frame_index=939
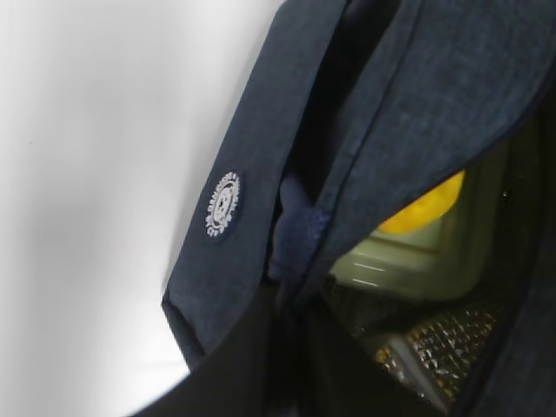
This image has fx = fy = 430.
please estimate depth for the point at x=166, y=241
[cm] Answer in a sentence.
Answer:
Its depth is about 29.3 centimetres.
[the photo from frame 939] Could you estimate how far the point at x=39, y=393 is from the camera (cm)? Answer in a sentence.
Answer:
It's 27.1 centimetres away.
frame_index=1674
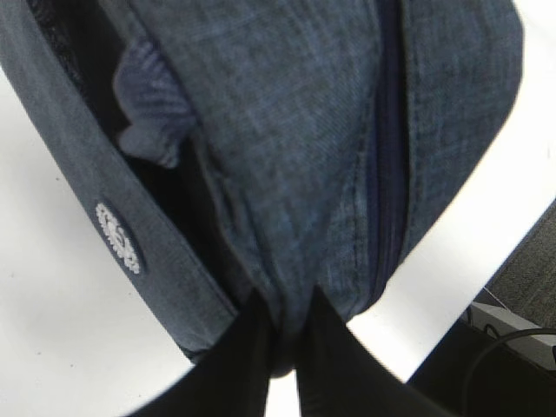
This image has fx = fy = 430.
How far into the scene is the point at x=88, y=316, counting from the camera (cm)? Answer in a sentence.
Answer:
It's about 27.9 centimetres away.
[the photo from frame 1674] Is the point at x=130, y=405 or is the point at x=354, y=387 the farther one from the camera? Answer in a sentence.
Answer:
The point at x=130, y=405 is the farther one.
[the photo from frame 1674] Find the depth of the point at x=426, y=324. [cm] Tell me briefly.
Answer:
Roughly 28.7 centimetres from the viewpoint.
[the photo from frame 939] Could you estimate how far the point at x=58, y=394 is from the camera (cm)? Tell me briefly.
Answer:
Maybe 27.3 centimetres.
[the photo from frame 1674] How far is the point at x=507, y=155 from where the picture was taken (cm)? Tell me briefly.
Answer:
Somewhere near 31.2 centimetres.
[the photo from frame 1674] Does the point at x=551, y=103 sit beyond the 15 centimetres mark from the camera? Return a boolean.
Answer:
True
